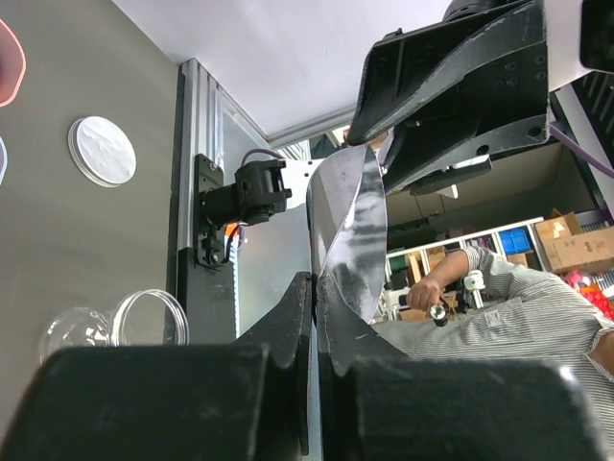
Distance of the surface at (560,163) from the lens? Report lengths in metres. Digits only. 3.749
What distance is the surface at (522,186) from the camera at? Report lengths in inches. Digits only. 155.1
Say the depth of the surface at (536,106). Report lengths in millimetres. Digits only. 231
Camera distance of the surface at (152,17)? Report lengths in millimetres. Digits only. 600
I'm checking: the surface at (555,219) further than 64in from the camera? yes
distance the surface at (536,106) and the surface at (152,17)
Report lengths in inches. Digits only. 23.8
